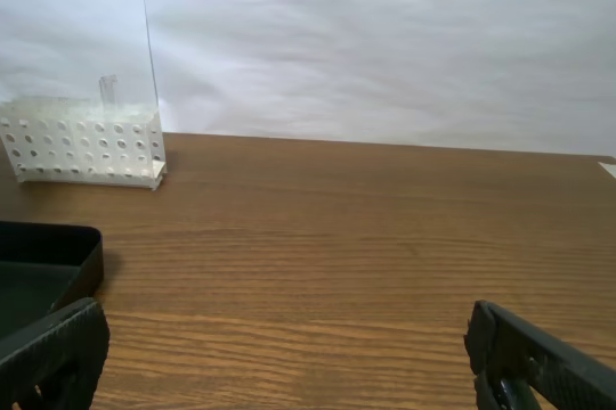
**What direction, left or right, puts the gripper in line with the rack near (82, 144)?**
Left, that's it.

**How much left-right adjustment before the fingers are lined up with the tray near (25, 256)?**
24.9 cm left, approximately.

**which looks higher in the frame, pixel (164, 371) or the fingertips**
The fingertips are higher in the frame.

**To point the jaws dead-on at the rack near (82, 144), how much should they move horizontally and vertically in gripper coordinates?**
It's 25.1 cm left and 7.0 cm down.

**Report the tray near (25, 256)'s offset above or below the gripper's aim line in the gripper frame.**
Move 13.1 cm down.

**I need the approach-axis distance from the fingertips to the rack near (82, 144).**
About 35.3 cm along the axis.

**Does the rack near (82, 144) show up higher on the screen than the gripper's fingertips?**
Yes.

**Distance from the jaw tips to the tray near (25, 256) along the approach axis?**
That'd be 20.7 cm.

